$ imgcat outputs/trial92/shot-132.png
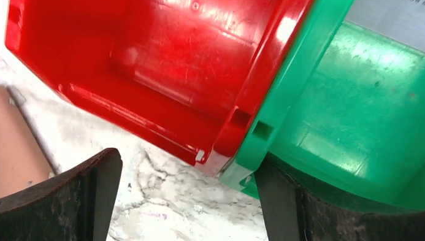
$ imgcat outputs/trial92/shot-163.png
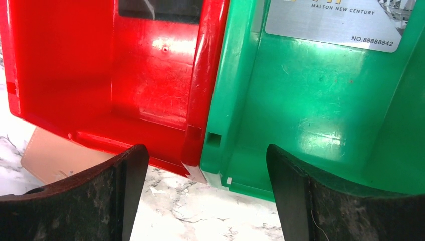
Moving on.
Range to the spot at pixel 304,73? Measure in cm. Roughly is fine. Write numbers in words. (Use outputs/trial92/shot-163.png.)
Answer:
sixteen centimetres
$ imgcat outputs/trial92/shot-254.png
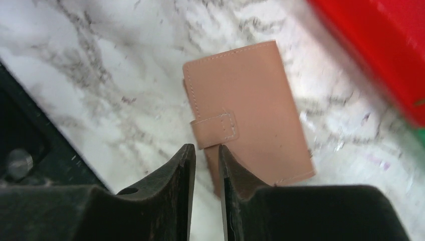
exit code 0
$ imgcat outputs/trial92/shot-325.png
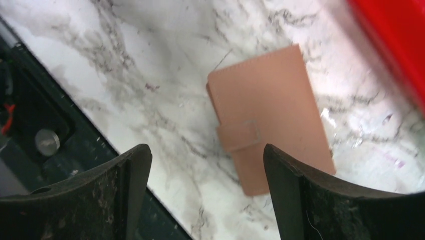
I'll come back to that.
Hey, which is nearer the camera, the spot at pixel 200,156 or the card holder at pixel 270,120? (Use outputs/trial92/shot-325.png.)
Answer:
the card holder at pixel 270,120
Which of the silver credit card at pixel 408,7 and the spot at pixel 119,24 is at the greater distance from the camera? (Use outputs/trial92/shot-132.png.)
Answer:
the spot at pixel 119,24
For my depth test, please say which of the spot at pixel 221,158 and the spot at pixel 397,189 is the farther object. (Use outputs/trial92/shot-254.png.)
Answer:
the spot at pixel 397,189
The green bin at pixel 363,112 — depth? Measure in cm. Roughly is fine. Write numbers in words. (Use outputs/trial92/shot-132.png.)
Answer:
seventeen centimetres
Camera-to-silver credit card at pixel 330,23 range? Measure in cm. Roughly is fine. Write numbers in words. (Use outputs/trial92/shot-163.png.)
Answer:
fourteen centimetres
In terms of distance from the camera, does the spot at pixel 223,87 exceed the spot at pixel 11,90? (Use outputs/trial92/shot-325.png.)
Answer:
nope
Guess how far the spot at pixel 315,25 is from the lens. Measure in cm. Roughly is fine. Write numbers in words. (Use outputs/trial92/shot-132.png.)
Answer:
nine centimetres
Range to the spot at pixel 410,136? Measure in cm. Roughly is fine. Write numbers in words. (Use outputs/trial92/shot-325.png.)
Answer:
seventeen centimetres
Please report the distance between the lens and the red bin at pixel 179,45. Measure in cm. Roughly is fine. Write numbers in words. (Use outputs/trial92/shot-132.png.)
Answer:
eighteen centimetres
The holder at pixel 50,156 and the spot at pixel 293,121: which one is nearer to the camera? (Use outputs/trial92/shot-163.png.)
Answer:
the spot at pixel 293,121
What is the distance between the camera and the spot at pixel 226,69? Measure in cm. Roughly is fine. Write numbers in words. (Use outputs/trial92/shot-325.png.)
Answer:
sixteen centimetres
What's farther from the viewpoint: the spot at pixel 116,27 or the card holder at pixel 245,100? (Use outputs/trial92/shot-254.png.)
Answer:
the spot at pixel 116,27
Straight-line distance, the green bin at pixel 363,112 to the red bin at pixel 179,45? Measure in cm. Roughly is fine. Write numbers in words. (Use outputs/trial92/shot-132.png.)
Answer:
twelve centimetres
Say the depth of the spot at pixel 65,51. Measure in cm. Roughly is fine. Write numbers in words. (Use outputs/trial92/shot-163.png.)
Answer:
fifteen centimetres
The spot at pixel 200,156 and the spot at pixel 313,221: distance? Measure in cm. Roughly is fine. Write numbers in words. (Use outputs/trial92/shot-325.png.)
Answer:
fourteen centimetres
